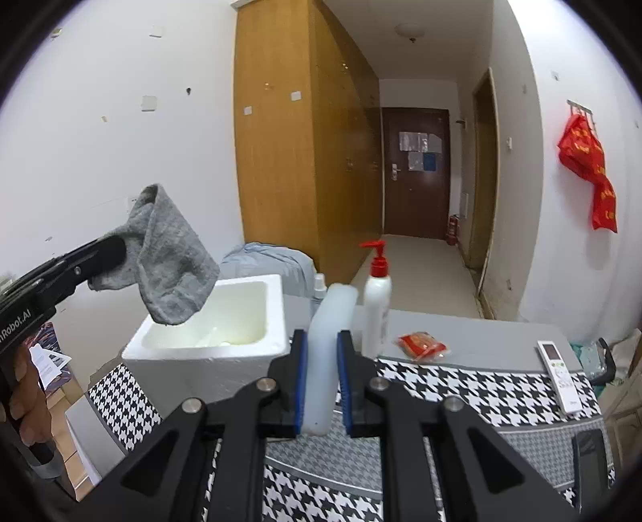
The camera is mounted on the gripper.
The red packet at 421,345 has a depth from the camera of 39 cm.
From the lens, the spot at pixel 361,431 is about 7 cm away.
Relative to the houndstooth cloth at 461,385, the small spray bottle at 319,285 is further back by 11 cm.
The photo places the sock at 168,261 at a depth of 14 cm.
The translucent white ice pack at 327,353 has a depth from the camera of 12 cm.
The distance from the camera to the spot at pixel 306,266 comes out to 149 cm.
